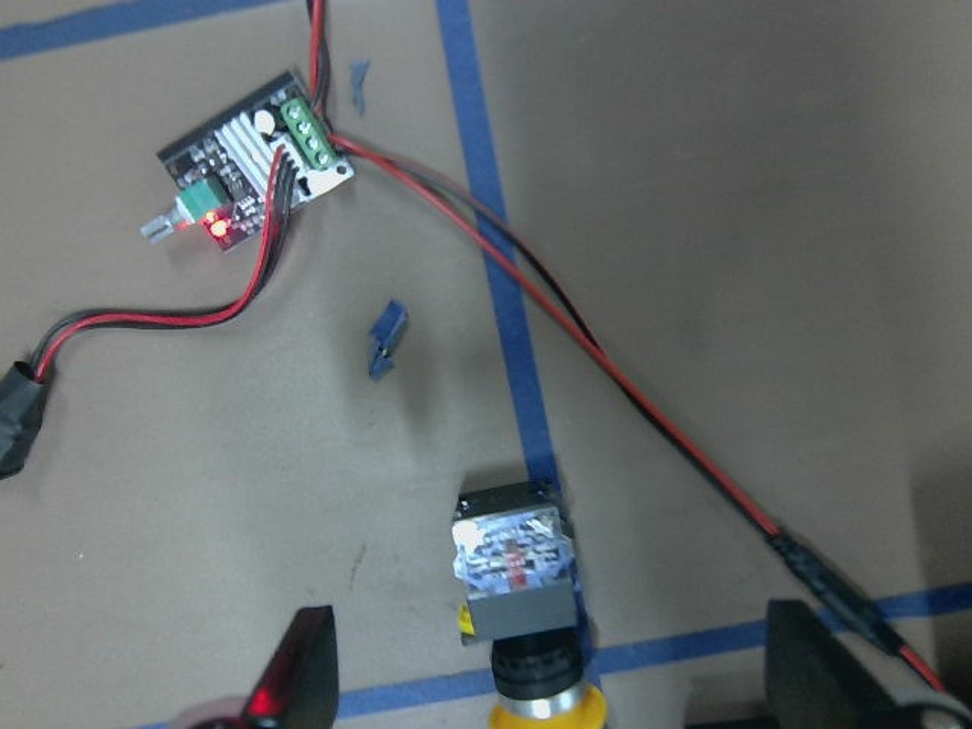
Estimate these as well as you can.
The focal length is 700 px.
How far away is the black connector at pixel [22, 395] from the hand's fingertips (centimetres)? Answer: 18.0 centimeters
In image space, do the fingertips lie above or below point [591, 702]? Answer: above
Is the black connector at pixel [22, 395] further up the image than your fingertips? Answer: yes
